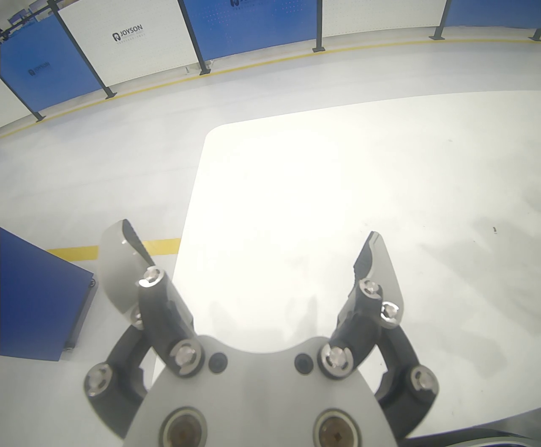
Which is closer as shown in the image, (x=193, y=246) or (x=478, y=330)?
(x=478, y=330)

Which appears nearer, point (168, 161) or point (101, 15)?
point (168, 161)

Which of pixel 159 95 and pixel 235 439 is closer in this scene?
pixel 235 439

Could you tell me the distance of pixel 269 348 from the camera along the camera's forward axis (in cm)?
23.9

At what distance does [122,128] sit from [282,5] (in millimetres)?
2211

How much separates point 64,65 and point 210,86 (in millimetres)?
2257

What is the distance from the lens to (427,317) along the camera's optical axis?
0.227 metres

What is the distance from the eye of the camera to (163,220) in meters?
1.340

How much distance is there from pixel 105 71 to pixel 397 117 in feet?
12.534

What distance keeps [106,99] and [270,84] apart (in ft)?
8.080

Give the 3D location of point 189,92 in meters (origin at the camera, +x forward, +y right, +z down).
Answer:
(2.353, -0.877, -1.550)

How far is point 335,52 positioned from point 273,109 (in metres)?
1.357

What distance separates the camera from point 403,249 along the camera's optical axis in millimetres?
277

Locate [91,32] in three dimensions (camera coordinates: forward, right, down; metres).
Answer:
(2.204, -2.111, -2.342)

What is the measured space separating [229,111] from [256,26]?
1.251 meters

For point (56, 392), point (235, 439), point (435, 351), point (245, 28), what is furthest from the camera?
point (245, 28)

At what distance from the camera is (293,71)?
86.10 inches

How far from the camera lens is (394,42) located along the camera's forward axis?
2241 millimetres

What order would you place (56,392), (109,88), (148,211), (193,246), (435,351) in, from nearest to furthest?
(435,351)
(193,246)
(56,392)
(148,211)
(109,88)

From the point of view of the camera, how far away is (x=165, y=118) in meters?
2.109

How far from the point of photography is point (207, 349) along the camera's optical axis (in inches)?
2.57

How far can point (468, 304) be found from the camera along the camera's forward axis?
0.736 feet

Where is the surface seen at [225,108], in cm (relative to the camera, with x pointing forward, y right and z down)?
(200.2, -37.8, -115.2)
